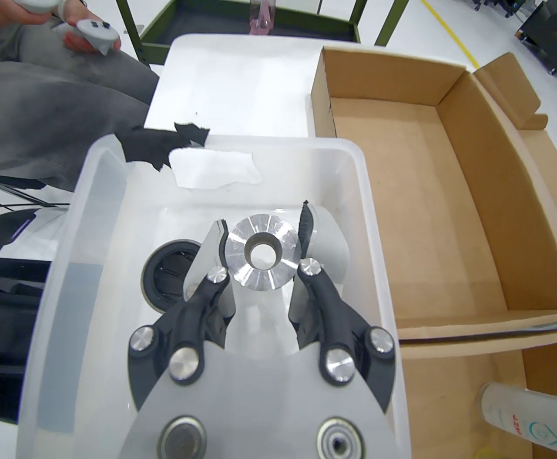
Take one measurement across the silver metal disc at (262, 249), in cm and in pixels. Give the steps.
Physical size: about 4.1 cm
Endpoints: (262, 214), (262, 290)
Apparent size = 290 - 214 = 76 px
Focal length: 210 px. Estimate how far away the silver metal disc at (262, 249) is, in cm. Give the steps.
Distance = focal length * physical size / apparent size = 210 * 4.1 / 76 = 11.3 cm
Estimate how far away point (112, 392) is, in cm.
16.7
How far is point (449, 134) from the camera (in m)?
0.29
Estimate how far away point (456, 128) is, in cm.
27.9
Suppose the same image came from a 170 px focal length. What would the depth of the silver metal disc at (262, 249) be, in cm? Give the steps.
Distance = focal length * physical size / apparent size = 170 * 4.1 / 76 = 9.2 cm
